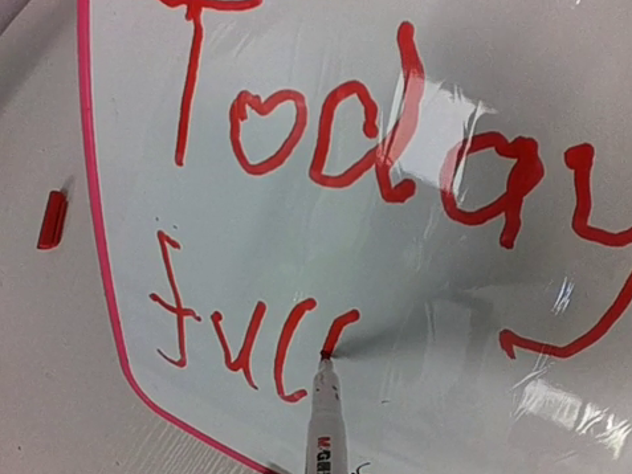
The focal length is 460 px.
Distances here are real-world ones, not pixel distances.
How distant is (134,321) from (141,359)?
0.025 m

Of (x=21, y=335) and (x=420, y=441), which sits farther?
(x=21, y=335)

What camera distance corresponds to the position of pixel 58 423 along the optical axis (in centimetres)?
25.3

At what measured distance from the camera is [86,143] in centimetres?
16.0

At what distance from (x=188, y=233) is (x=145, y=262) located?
0.105 ft

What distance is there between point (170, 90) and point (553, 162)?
0.110 metres

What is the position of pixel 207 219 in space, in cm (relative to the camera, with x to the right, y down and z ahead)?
(-3.6, -0.6, 14.8)

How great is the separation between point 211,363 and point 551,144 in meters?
0.152

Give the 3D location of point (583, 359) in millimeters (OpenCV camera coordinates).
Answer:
(74, 33, 108)

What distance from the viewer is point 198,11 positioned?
0.116 m

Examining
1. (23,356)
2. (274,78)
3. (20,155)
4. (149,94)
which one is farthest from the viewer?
(20,155)

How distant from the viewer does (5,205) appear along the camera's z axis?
0.315m

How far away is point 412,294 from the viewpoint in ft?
0.411

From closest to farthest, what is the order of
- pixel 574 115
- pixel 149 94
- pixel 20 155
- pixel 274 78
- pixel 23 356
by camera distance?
pixel 574 115 < pixel 274 78 < pixel 149 94 < pixel 23 356 < pixel 20 155

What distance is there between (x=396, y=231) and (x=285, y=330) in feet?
0.189

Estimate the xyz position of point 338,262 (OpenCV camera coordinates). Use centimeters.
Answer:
(0.7, 0.7, 13.2)

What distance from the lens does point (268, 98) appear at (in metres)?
0.119

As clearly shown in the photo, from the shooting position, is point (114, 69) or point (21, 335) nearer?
point (114, 69)

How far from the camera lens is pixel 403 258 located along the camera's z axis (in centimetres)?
12.2

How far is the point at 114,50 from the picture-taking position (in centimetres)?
13.5

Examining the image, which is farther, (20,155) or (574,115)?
(20,155)

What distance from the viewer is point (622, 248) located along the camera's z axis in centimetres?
9.2

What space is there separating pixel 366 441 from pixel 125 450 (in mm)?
166
